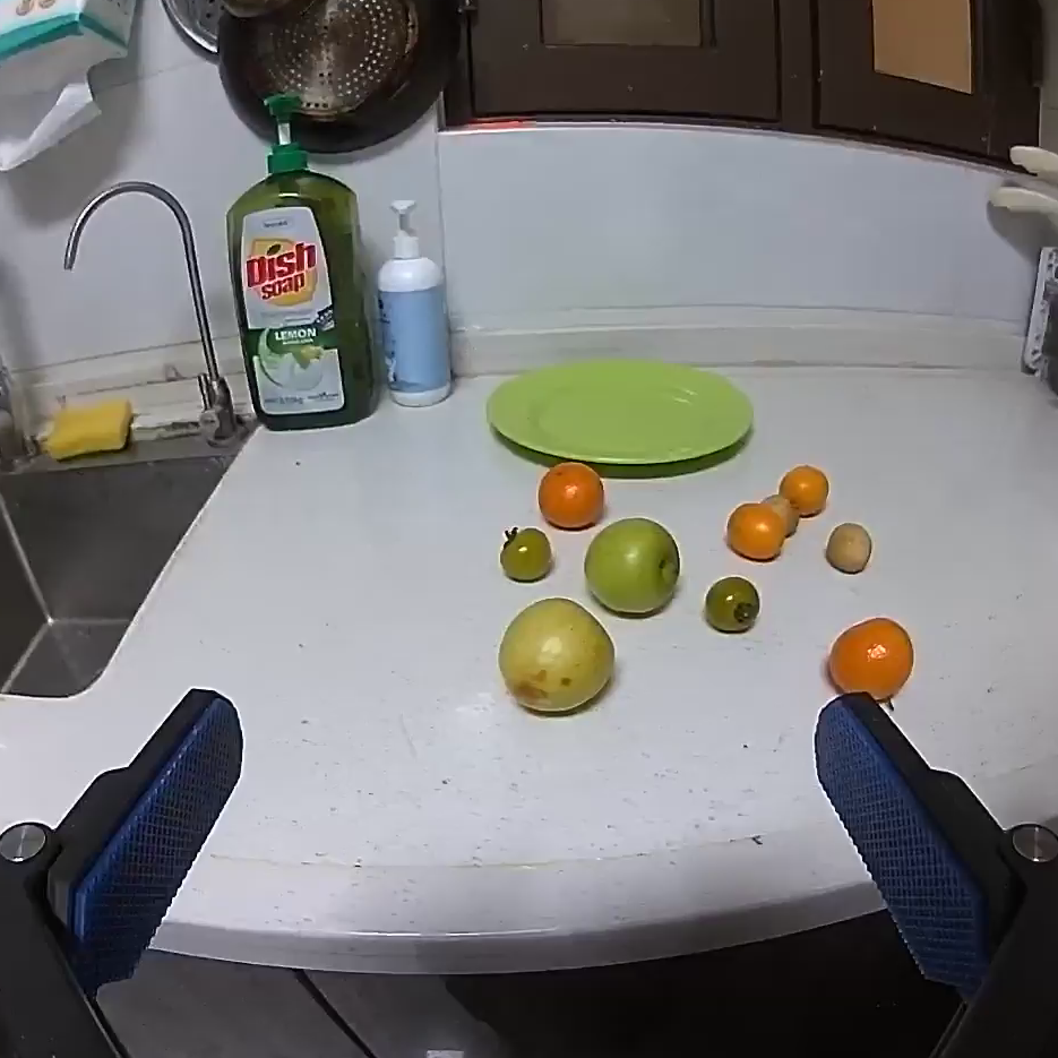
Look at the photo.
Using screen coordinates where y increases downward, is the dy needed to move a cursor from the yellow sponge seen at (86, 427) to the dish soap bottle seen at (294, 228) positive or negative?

negative

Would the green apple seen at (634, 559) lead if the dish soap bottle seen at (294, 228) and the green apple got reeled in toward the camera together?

yes

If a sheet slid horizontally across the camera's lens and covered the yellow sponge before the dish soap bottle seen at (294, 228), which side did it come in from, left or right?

left

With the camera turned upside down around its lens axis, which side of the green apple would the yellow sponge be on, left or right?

right

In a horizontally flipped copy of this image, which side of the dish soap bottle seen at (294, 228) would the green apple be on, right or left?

left

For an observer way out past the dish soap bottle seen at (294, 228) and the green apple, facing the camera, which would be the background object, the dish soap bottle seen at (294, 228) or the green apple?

the green apple

